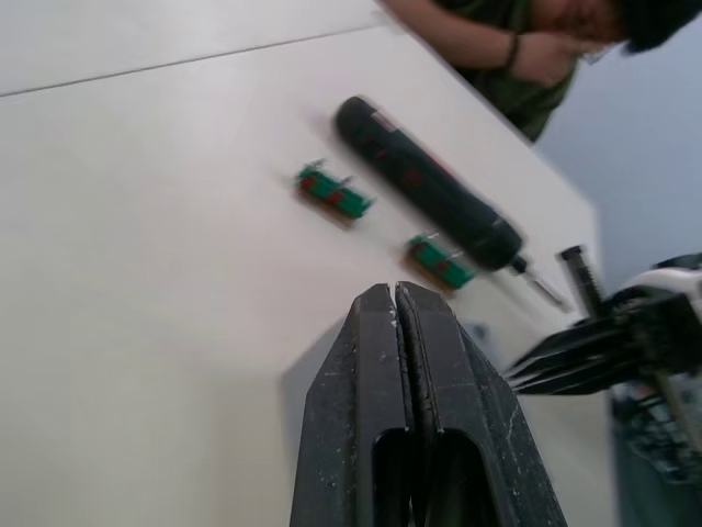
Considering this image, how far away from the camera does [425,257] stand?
0.281m

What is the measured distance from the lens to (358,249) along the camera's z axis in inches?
10.67

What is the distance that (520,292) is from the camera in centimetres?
35.7

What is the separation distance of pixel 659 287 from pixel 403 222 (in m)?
0.164

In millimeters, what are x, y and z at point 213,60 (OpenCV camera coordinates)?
(-97, -142, 300)

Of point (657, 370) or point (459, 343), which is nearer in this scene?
point (459, 343)

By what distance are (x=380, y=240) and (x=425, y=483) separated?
9.24 inches

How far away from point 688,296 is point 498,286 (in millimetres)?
151

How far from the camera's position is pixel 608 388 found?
0.218 m

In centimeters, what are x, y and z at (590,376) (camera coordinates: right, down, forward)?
(12.0, 5.7, 21.3)

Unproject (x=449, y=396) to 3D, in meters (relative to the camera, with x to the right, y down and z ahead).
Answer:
(0.014, 0.019, 0.061)

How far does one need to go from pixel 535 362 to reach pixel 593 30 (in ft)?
2.610

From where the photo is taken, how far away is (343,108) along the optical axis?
308mm

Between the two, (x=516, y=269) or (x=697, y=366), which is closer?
(x=697, y=366)

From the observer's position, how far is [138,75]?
0.812 ft

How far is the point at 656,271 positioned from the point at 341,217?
18.2 centimetres

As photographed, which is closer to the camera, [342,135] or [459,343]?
[459,343]

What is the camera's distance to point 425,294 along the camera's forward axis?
3.31 inches

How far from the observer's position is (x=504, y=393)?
6.6 centimetres

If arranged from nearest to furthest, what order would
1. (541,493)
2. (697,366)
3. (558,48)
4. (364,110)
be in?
(541,493) → (697,366) → (364,110) → (558,48)

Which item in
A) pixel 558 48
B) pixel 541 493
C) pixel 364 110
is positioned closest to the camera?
pixel 541 493

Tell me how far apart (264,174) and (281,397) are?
0.462ft

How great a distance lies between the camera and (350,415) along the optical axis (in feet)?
0.201
